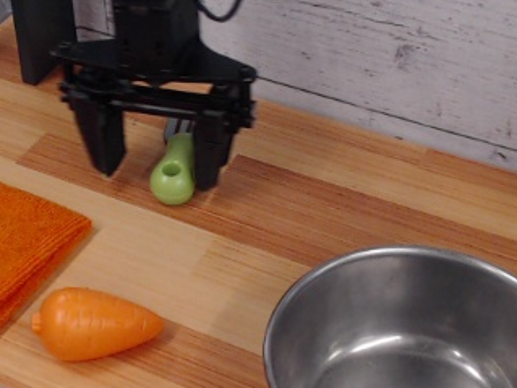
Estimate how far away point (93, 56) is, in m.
0.482
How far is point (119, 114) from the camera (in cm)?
51.7
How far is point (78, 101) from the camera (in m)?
0.488
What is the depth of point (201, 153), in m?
0.486
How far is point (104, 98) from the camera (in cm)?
49.4
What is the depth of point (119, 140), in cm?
52.3
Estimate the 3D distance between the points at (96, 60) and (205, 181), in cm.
8.0
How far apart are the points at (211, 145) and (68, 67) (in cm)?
8.2
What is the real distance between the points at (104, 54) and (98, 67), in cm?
0.9
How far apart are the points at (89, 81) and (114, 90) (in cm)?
1.3
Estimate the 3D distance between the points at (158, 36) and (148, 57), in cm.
1.3
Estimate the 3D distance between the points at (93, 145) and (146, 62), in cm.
6.1
